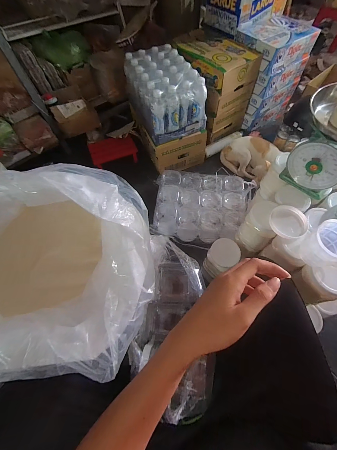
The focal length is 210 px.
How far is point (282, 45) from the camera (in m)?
1.027
